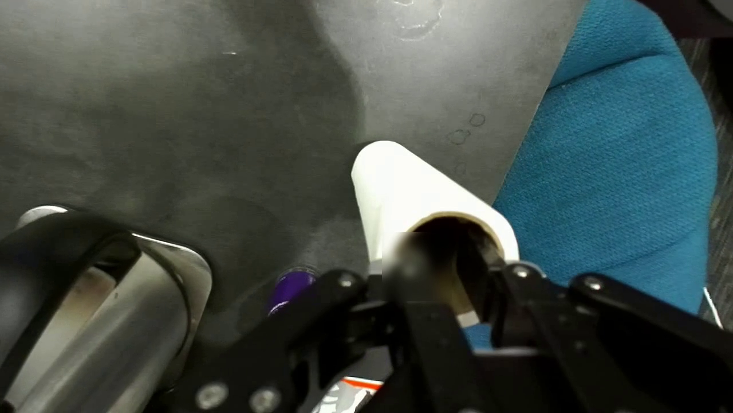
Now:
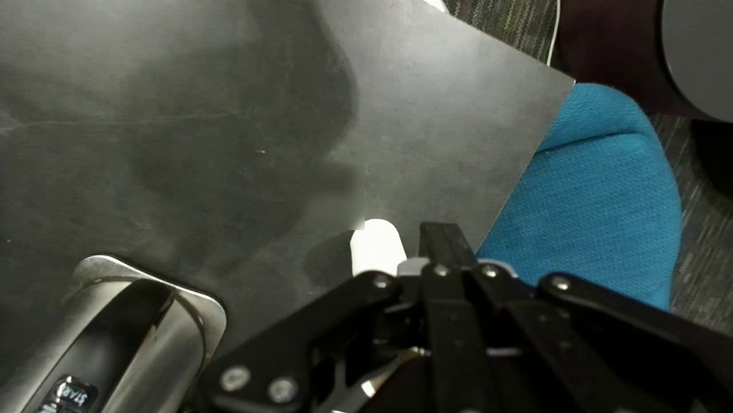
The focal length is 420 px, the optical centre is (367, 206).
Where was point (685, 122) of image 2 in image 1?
[704, 48]
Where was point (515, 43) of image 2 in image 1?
out of view
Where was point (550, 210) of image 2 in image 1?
[571, 151]
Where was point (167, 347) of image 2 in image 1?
[137, 309]
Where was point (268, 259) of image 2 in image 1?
[255, 196]
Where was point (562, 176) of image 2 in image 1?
[582, 111]
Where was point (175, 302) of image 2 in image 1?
[144, 255]
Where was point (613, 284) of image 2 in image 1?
[645, 228]
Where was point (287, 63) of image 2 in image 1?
out of view
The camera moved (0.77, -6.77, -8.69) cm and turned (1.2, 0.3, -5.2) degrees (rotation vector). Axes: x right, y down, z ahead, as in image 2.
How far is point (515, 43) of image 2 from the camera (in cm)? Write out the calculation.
Match in image 1: out of view, so can't triangulate
Depth ≈ 122.6 cm
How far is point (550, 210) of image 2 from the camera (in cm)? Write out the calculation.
Match in image 1: (571, 151)
Lens distortion: small
With the camera's turn undone = (571, 151) rotated by (-1.2, -0.3, 5.2) degrees = (572, 179)
Shift in y = 179 - 210 = -31 px
Pixels from centre = 179 - 206 = -27 px
Depth = (focal length · move down - pixels from centre · move ahead) / shift = (420 · (-6.77) - (-27) · (-8.69)) / (-31) = (-2843.4 - 234.63) / (-31) = -3078.03 / (-31) = 99.3 cm
